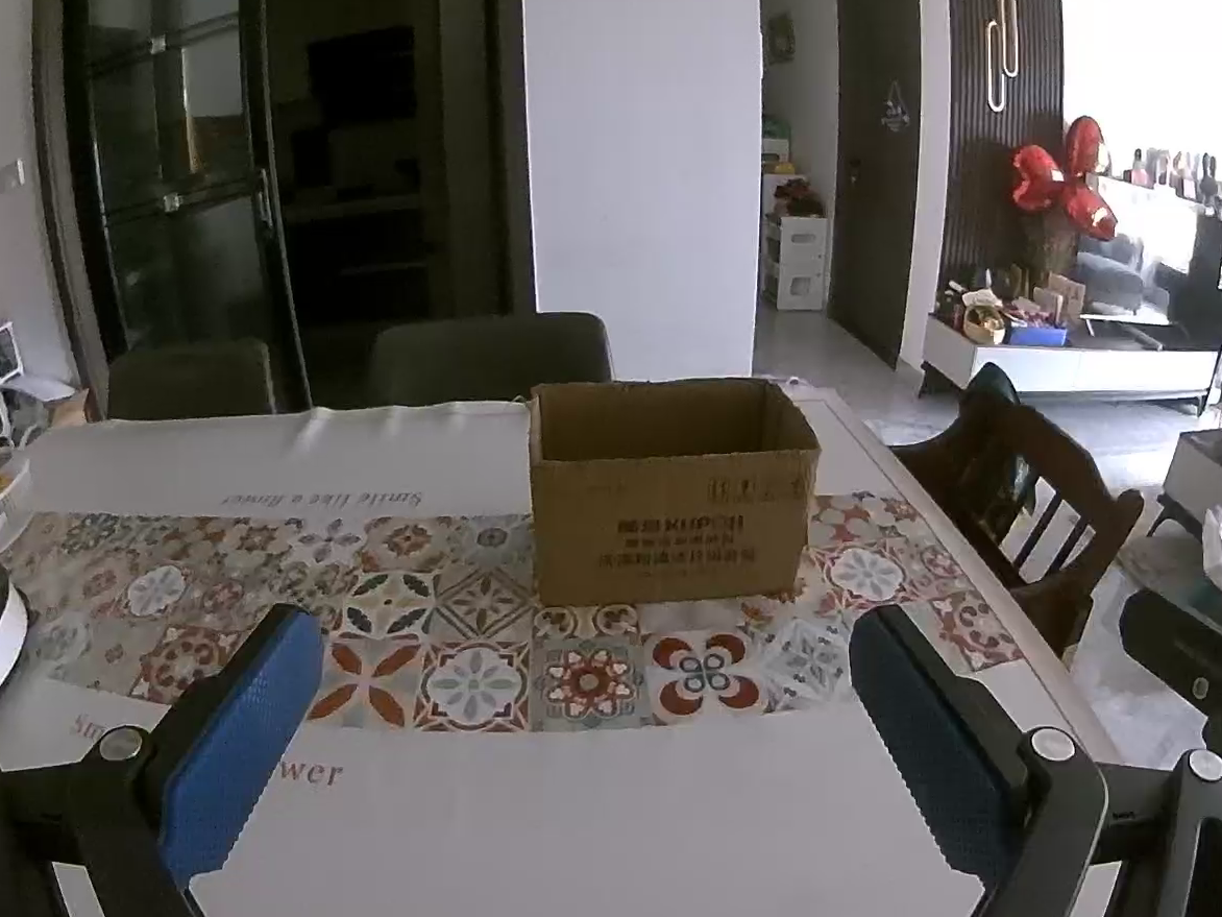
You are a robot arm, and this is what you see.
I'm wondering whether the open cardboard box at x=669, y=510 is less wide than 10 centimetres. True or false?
False

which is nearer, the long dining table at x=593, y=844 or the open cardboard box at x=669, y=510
The long dining table

